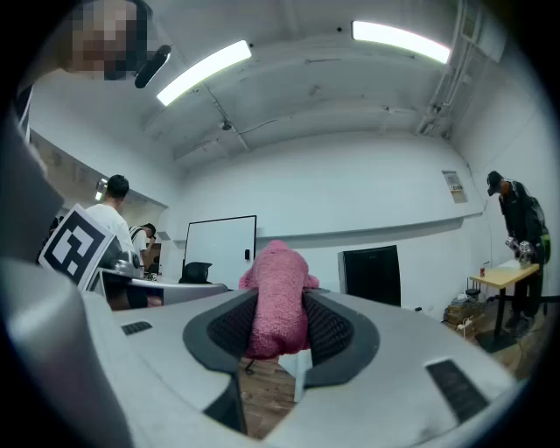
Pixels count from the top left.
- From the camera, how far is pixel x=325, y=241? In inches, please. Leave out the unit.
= 60.2
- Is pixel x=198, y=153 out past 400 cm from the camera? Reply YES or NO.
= NO.
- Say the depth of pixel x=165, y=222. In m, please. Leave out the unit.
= 2.066
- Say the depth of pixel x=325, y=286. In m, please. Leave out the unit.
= 1.380
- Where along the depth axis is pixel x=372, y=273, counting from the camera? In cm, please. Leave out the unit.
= 76.9
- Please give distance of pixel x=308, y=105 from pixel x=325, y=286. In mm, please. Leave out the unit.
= 2378
